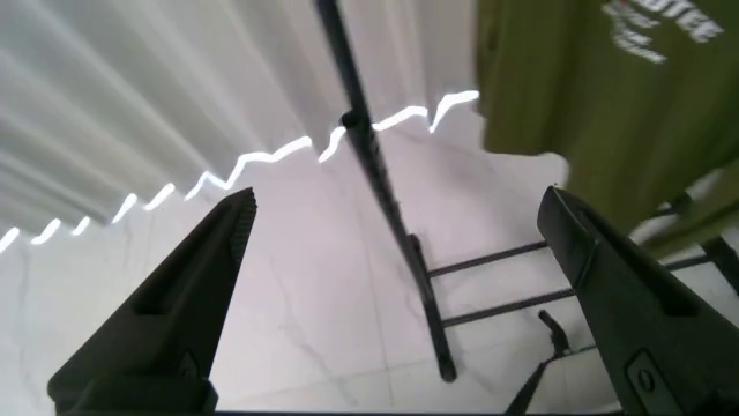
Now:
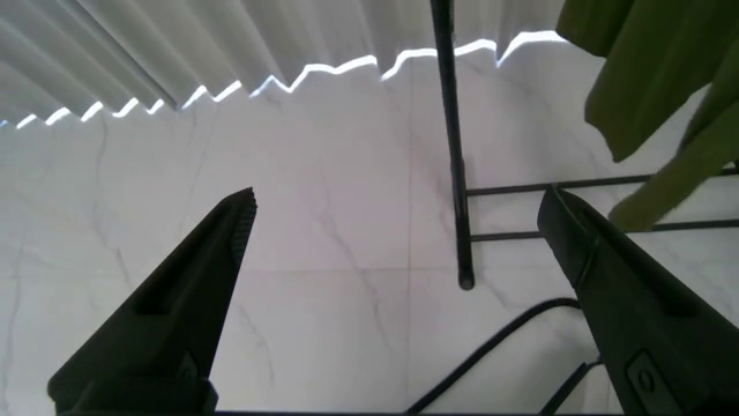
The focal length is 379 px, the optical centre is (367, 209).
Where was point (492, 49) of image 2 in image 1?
[422, 115]
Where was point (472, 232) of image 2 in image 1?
[443, 317]
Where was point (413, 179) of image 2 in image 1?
[372, 266]
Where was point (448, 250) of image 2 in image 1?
[422, 340]
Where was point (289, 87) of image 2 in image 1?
[226, 182]
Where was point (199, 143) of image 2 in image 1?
[136, 261]
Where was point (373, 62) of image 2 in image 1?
[308, 144]
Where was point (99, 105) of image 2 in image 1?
[16, 232]
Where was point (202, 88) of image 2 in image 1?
[132, 197]
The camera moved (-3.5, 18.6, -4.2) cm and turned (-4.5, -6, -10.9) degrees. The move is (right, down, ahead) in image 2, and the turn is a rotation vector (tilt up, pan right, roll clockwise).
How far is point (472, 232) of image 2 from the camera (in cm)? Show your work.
Match in image 1: (443, 317)
Lens distortion: small
Without the rotation = (443, 317) rotated by (4.5, 6, 10.9) degrees = (464, 304)
Disparity in y = 304 − 232 = 72 px
Pixels from centre = 304 − 209 = 95 px
Depth = (focal length × move down − pixels from centre × move ahead) ÷ disparity = (379 × 18.6 − 95 × (-4.2)) ÷ 72 = (7049.4 − (-399)) ÷ 72 = 7448.4 ÷ 72 = 103.4 cm
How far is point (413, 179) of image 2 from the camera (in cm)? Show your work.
Match in image 1: (372, 266)
Lens distortion: small
Without the rotation = (372, 266) rotated by (4.5, 6, 10.9) degrees = (403, 240)
Disparity in y = 240 − 179 = 61 px
Pixels from centre = 240 − 209 = 31 px
Depth = (focal length × move down − pixels from centre × move ahead) ÷ disparity = (379 × 18.6 − 31 × (-4.2)) ÷ 61 = (7049.4 − (-130.2)) ÷ 61 = 7179.6 ÷ 61 = 117.7 cm
